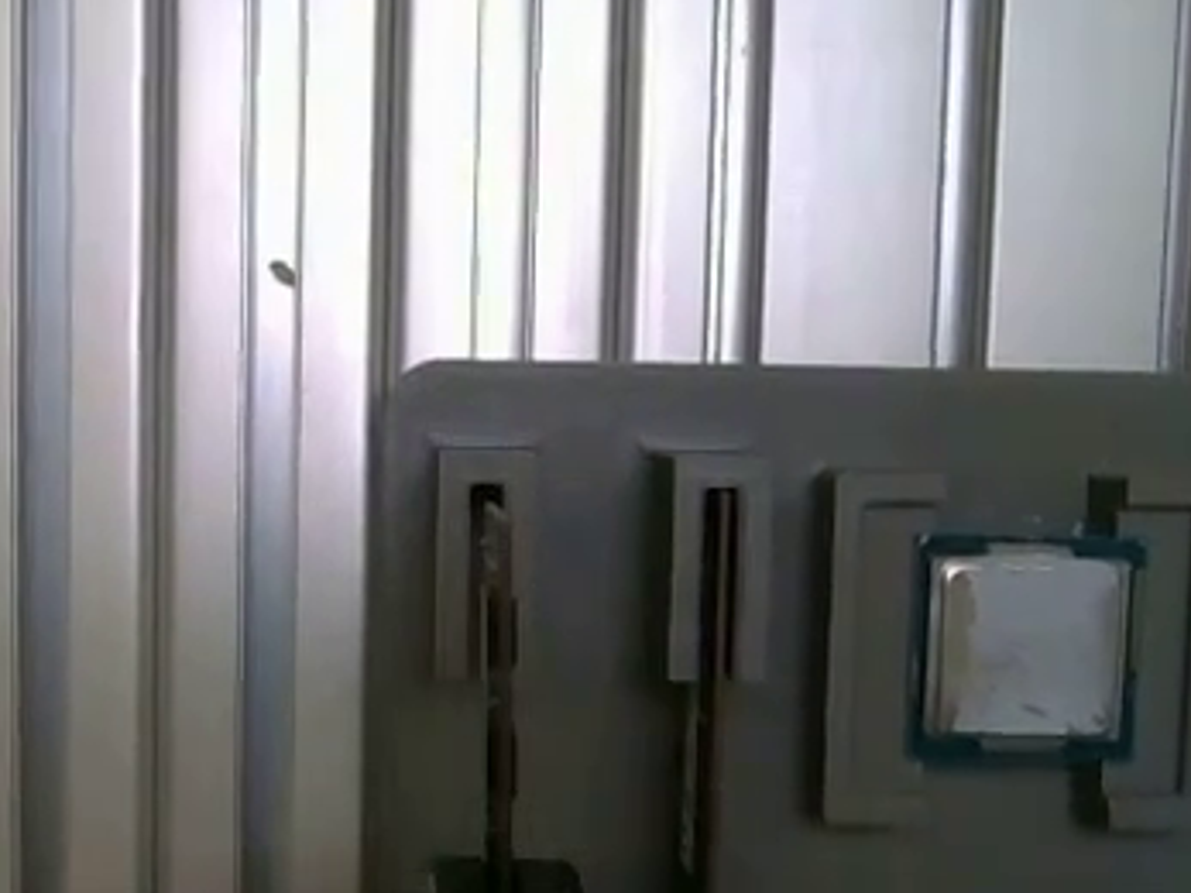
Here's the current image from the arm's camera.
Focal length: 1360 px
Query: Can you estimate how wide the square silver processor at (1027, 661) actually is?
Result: 3.2 centimetres
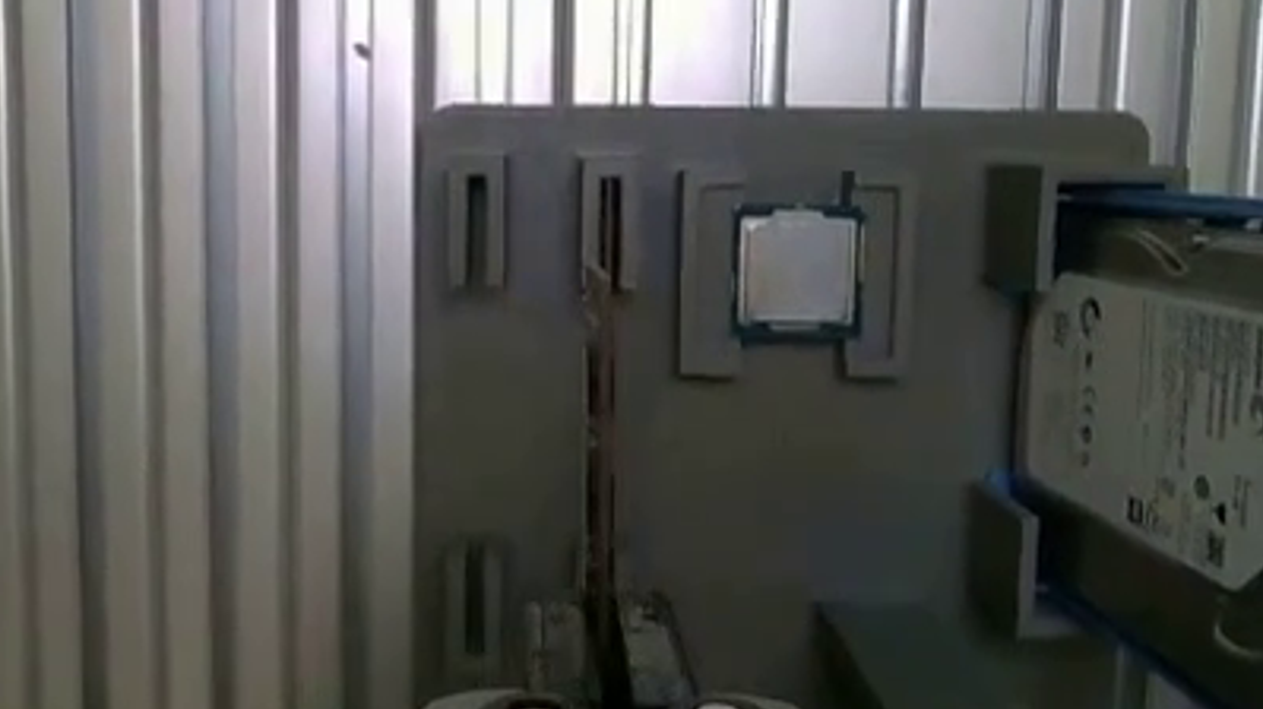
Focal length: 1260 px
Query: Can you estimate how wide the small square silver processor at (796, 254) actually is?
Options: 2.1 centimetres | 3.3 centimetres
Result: 3.3 centimetres
